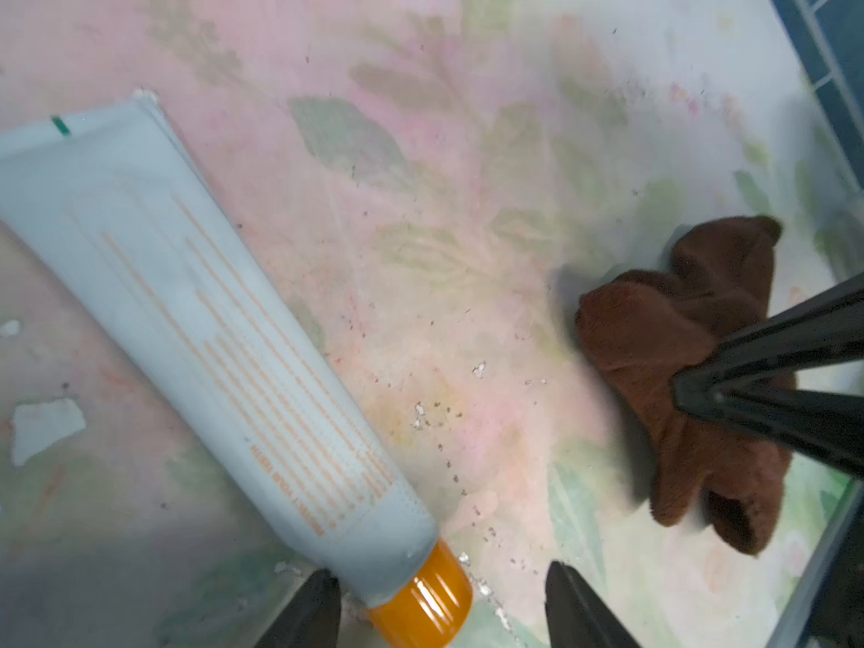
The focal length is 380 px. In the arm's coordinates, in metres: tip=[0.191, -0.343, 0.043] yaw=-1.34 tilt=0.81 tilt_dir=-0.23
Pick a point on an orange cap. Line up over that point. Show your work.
Orange cap: pixel (423, 604)
Spot straight below the gripper: (427, 556)
Gap right in the image ≈ -0.001 m
Gap up in the image ≈ -0.011 m
Image right, in the arm's axes = (cos(yaw), sin(yaw)) = (cos(-1.34), sin(-1.34)) = (0.229, -0.973)
Image up, in the arm's axes = (-sin(yaw), cos(yaw)) = (0.973, 0.229)
Move = gap right × image right + gap up × image up = -0.001 × (0.229, -0.973) + (-0.011) × (0.973, 0.229) = (-0.011, -0.002) m
New position = tip + move = (0.191, -0.343) + (-0.011, -0.002) = (0.180, -0.345) m
Distance to move = √((-0.011)² + (-0.002)²) = 0.011 m
Lined up to begin with (within 0.02 m)? 0.011 < 0.02, so yes
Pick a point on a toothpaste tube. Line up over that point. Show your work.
Toothpaste tube: pixel (197, 349)
Spot straight below the gripper: (427, 556)
Gap right in the image ≈ -0.062 m
Gap up in the image ≈ 0.051 m
Image right, in the arm's axes = (cos(yaw), sin(yaw)) = (cos(-1.34), sin(-1.34)) = (0.229, -0.973)
Image up, in the arm's axes = (-sin(yaw), cos(yaw)) = (0.973, 0.229)
Move = gap right × image right + gap up × image up = -0.062 × (0.229, -0.973) + 0.051 × (0.973, 0.229) = (0.035, 0.072) m
New position = tip + move = (0.191, -0.343) + (0.035, 0.072) = (0.226, -0.271) m
Distance to move = √(0.035² + 0.072²) = 0.080 m
Lined up to begin with (within 0.02 m)? 0.080 ≥ 0.02, so no
